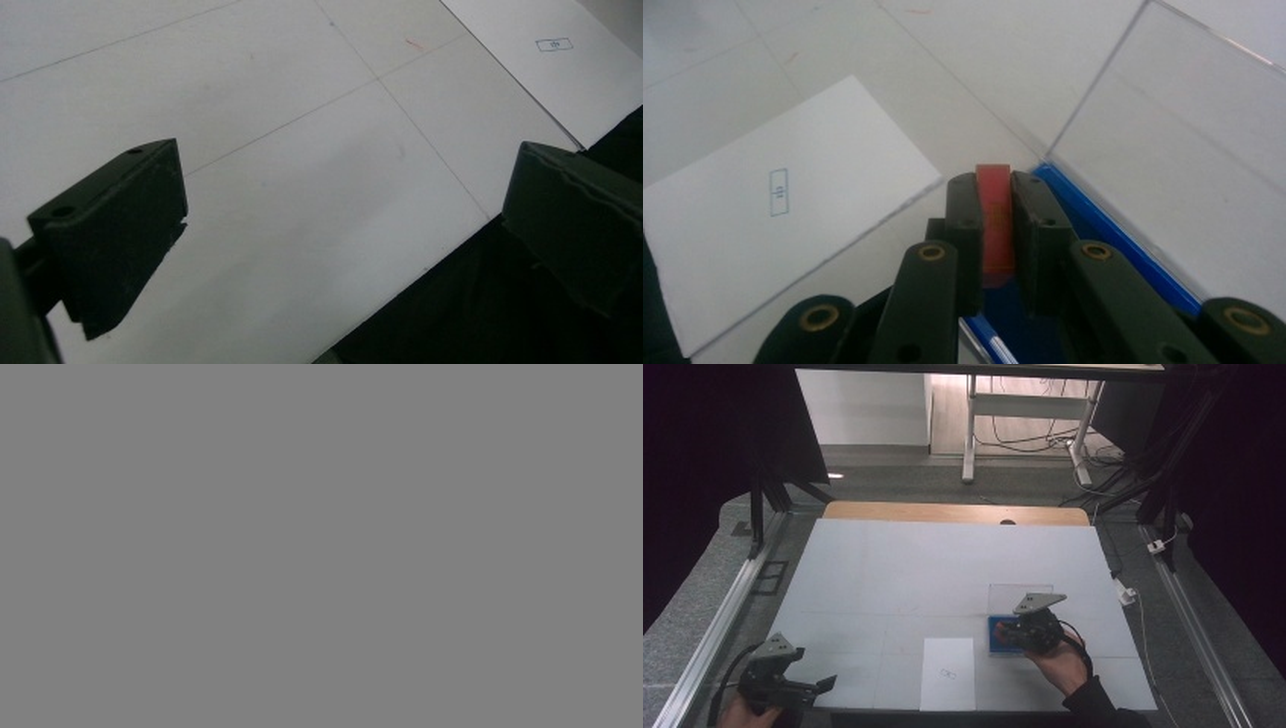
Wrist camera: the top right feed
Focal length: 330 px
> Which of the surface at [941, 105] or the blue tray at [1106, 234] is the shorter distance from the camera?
the blue tray at [1106, 234]
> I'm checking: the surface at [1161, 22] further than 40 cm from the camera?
nope
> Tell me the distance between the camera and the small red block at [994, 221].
9.7 cm
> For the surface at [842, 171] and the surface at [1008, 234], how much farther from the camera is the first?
9.9 cm
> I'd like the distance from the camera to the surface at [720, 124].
21.5 cm
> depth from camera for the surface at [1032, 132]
20.2 cm
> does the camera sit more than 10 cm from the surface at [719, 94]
yep
